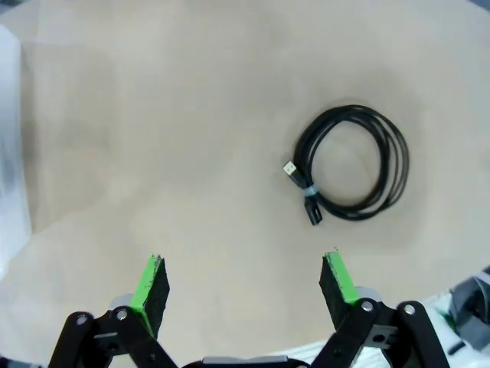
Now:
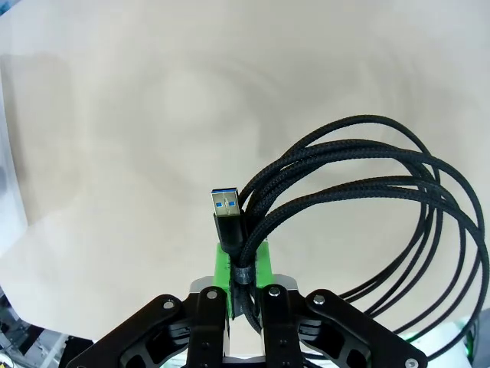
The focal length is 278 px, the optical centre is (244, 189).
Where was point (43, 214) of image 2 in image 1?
[55, 218]
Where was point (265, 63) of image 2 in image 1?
[299, 79]
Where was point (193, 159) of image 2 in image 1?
[238, 155]
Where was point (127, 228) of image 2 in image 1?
[163, 227]
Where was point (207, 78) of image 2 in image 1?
[254, 87]
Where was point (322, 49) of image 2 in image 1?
[339, 72]
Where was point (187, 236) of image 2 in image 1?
[226, 230]
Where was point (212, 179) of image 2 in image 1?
[254, 173]
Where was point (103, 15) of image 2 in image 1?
[157, 19]
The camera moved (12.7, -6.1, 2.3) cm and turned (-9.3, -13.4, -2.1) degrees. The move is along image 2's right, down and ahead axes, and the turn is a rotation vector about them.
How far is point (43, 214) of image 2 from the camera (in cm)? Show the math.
Match in image 1: (55, 218)
Lens distortion: too large to triangulate
Estimated depth ≈ 33.9 cm
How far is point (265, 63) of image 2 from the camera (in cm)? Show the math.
Match in image 1: (299, 79)
Lens distortion: too large to triangulate
Estimated depth ≈ 25.4 cm
